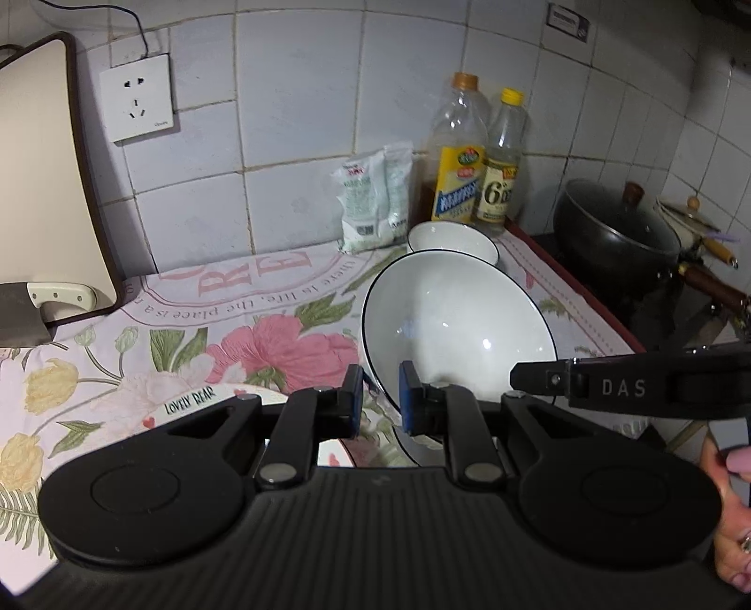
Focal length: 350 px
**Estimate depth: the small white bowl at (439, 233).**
About 47.7 centimetres

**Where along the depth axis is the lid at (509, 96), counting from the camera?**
About 43.0 centimetres

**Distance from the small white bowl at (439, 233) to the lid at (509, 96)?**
About 23.6 centimetres

